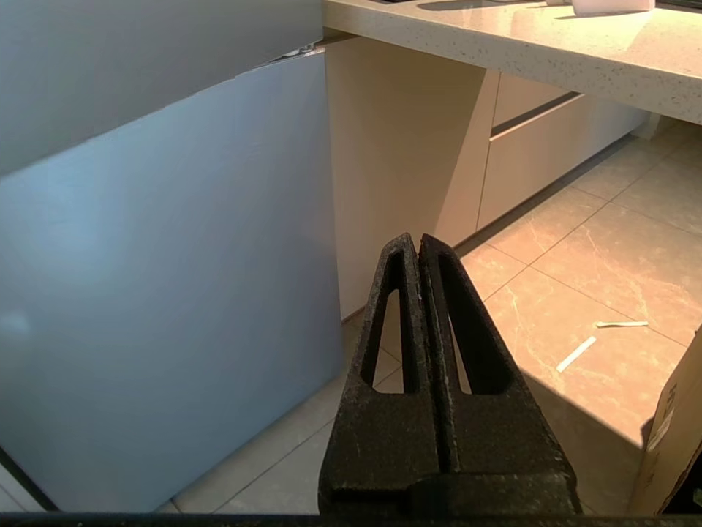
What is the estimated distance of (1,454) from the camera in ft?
2.16

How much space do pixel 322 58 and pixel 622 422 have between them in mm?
969

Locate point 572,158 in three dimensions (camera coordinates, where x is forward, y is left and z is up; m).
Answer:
(1.636, -0.790, 0.376)

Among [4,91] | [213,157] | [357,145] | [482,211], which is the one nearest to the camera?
[4,91]

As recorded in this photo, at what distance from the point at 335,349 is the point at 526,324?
0.54m

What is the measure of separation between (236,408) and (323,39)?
68.6 cm

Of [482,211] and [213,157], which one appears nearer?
[213,157]

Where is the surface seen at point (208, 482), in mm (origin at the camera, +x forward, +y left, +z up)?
(972, 289, -445)

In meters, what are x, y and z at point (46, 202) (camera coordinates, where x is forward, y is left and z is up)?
(0.545, 0.341, 0.069)

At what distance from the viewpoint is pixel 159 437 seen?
82.9 centimetres

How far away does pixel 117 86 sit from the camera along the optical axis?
1.762 ft

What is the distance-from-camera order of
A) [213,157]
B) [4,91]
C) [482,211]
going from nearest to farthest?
[4,91]
[213,157]
[482,211]

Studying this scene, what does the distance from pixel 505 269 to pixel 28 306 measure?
1196 mm

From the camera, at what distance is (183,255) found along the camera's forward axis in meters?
0.69

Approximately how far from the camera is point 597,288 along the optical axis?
132.3cm

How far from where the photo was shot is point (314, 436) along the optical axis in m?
1.03

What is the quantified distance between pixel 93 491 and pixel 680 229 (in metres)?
1.75

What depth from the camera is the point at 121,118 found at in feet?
1.82

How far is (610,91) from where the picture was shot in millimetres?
454

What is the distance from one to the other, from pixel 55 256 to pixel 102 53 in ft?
0.79

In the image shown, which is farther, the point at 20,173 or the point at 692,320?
the point at 692,320

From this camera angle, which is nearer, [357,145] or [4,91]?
[4,91]

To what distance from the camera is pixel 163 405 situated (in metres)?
0.80
